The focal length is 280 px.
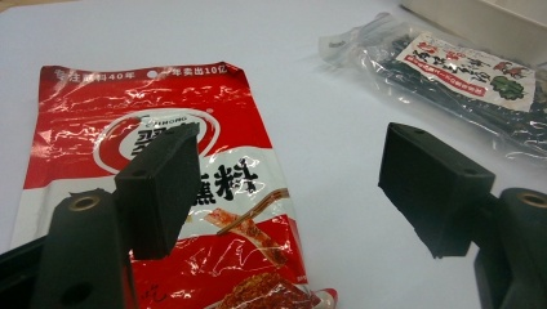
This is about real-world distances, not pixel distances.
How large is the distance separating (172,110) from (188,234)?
112 mm

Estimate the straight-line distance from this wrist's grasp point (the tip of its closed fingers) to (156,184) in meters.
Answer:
0.05

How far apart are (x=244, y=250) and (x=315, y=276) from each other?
4.2 centimetres

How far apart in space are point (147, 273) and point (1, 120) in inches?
6.89

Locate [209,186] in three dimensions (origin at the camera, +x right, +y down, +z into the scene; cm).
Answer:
(-4.0, 2.0, 17.6)

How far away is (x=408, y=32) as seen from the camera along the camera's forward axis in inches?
13.27

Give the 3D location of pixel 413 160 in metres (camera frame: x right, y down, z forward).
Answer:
(0.045, 0.002, 0.091)

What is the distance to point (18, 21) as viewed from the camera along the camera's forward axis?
293 mm

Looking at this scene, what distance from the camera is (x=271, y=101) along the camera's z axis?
0.25 m

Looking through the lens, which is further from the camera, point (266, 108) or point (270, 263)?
point (266, 108)

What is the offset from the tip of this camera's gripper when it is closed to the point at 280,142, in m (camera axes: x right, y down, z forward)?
(0.001, -0.005, 0.109)

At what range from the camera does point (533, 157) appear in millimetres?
223

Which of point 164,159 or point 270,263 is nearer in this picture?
point 164,159

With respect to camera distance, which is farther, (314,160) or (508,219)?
(314,160)

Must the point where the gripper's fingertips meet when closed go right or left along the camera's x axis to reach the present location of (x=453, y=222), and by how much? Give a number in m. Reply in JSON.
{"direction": "right", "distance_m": 0.046}

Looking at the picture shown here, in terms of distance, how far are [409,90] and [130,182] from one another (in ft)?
0.87

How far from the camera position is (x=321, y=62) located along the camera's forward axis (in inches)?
11.97

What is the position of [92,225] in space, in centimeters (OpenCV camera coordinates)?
(-4.0, 1.6, 6.1)

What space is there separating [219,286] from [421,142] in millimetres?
104

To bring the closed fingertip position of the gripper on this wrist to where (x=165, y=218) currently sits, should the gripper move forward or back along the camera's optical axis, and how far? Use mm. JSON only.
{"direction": "back", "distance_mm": 31}

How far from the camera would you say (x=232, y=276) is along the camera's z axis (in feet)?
0.44

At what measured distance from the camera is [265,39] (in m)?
0.33

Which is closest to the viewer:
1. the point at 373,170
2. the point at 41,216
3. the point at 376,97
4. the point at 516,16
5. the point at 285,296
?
the point at 285,296

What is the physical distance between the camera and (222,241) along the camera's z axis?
0.15m

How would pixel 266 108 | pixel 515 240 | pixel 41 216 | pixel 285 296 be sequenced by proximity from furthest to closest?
pixel 266 108 → pixel 41 216 → pixel 285 296 → pixel 515 240

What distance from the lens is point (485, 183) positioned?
2.87 inches

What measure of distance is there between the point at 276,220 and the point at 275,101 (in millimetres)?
125
